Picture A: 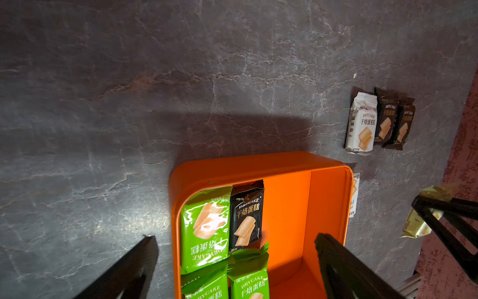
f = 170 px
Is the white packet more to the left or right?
Right.
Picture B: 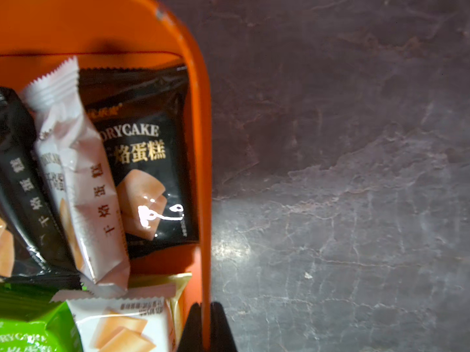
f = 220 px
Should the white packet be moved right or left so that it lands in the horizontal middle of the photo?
Right.
